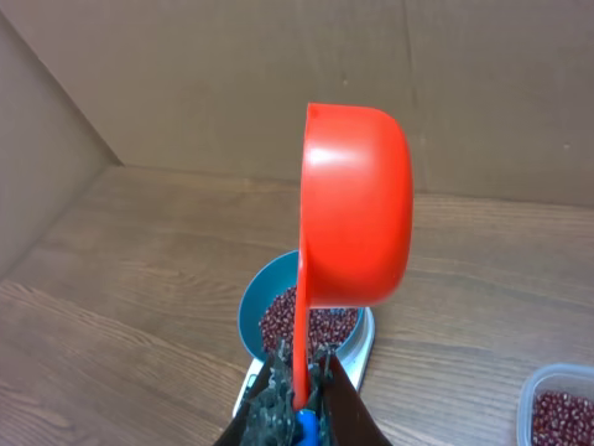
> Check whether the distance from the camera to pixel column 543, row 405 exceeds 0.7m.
No.
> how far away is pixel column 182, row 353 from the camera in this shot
0.643m.
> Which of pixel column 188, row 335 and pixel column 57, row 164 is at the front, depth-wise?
Pixel column 188, row 335.
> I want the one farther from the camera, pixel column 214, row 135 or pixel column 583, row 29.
Pixel column 214, row 135.
